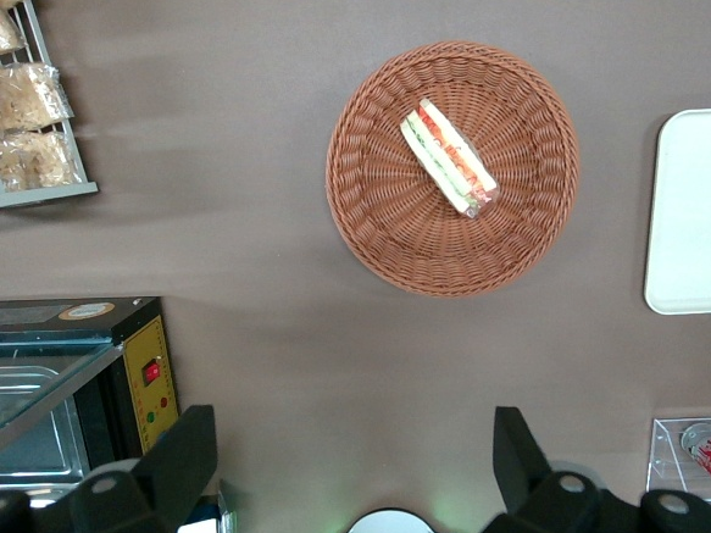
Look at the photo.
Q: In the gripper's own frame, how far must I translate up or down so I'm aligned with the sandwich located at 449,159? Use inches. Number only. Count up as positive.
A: 4.1
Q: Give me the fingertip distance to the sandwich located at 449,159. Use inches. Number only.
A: 15.2
